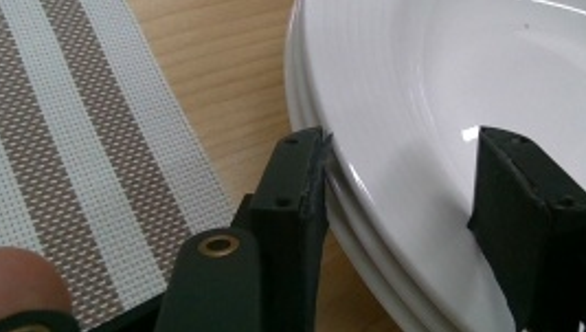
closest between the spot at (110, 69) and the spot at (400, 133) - the spot at (400, 133)
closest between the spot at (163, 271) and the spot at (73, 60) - the spot at (163, 271)
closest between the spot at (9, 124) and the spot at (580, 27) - the spot at (9, 124)
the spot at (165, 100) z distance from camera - 0.162 m
